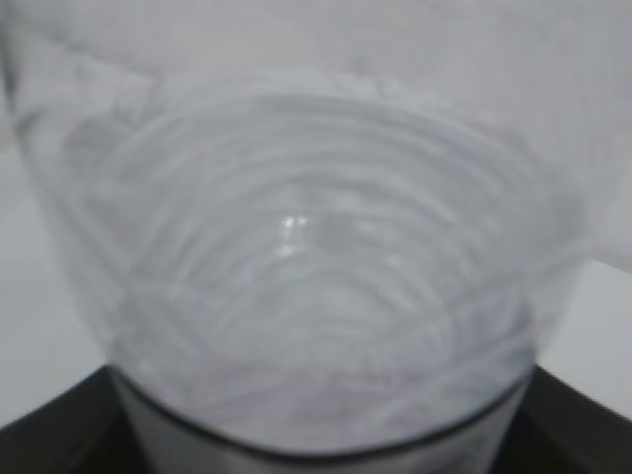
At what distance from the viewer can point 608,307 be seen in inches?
13.85

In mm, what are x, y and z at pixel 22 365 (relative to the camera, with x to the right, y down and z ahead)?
(-161, 79, 265)

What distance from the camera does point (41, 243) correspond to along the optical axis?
0.345 metres

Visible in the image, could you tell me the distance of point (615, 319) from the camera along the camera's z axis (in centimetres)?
34.3

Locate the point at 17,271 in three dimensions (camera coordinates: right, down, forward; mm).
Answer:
(-198, 34, 322)

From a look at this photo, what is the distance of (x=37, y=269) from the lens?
12.76 inches

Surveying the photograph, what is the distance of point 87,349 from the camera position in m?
0.278

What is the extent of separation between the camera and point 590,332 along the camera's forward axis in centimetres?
33.1

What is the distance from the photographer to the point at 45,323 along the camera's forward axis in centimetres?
29.0

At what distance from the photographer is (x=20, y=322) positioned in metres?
0.288

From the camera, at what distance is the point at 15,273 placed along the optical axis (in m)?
0.320

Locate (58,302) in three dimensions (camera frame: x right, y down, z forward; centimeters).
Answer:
(-16.1, 5.1, 30.3)
